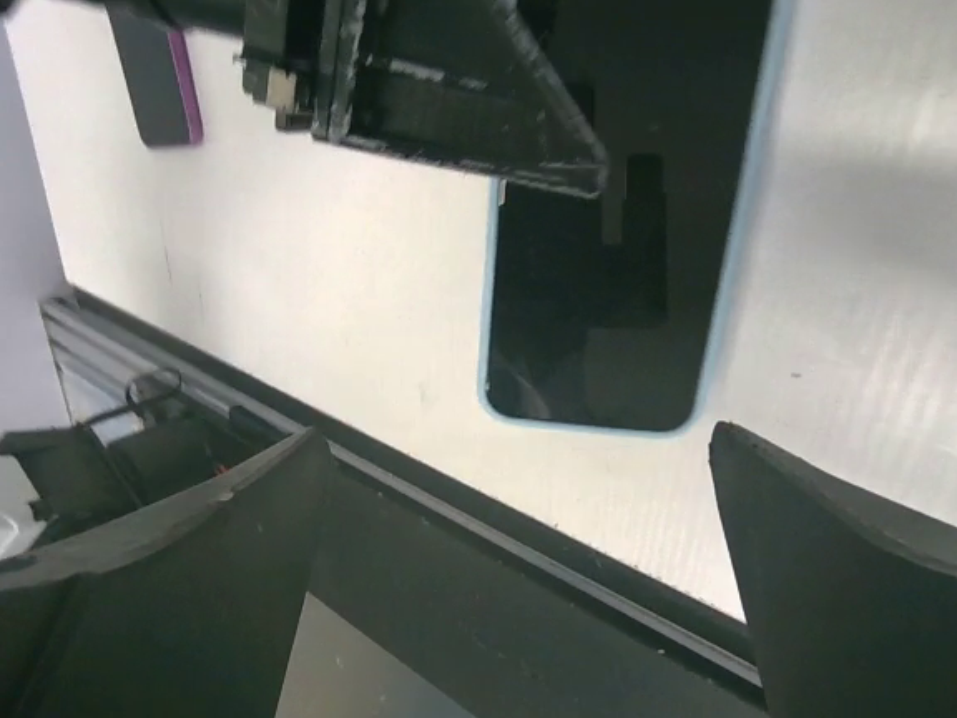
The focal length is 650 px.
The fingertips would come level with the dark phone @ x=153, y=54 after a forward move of 31.5 centimetres.
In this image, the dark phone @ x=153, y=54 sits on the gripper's left.
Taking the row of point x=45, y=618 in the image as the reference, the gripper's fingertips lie above it.
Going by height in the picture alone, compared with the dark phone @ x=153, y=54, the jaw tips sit lower.
